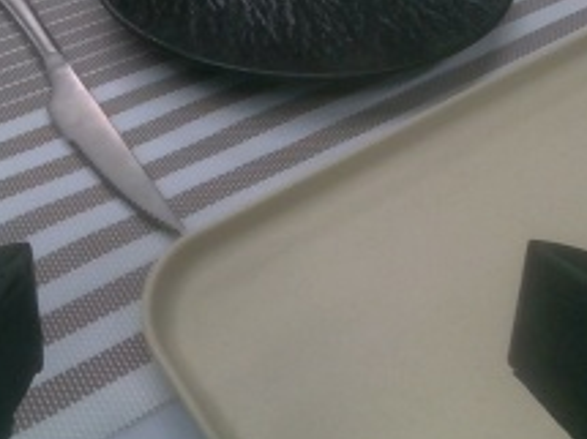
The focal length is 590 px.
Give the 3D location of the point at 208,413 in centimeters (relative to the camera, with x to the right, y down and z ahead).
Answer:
(-2.5, 5.6, 16.9)

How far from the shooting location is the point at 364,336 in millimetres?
191

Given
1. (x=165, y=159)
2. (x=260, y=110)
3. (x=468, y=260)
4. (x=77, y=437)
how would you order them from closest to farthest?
(x=77, y=437) < (x=468, y=260) < (x=165, y=159) < (x=260, y=110)

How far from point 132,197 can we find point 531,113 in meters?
0.170

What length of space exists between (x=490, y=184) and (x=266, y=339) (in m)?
0.109

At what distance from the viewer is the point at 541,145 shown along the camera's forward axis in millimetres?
253

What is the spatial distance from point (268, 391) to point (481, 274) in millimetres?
85

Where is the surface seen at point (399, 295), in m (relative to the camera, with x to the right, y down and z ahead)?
(0.034, 0.025, 0.202)

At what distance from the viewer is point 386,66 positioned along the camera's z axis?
0.250m

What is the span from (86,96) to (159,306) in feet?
0.384

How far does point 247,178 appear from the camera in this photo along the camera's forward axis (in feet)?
0.767

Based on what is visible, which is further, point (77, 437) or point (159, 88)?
point (159, 88)

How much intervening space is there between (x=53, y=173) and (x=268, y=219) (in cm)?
9.0

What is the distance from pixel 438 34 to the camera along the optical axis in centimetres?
27.4

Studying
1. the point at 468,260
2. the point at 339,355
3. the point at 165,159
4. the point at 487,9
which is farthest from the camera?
the point at 487,9

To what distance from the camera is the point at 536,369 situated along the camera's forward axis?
0.311ft

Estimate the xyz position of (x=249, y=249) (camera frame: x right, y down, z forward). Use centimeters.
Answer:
(-1.6, 1.1, 20.7)

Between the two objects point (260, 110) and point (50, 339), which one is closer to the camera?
point (50, 339)

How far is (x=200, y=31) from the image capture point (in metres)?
0.271

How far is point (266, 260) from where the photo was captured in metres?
0.205

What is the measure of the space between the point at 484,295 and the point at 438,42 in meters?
0.120

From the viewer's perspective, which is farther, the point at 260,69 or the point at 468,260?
the point at 260,69

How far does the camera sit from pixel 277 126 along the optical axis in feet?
0.832
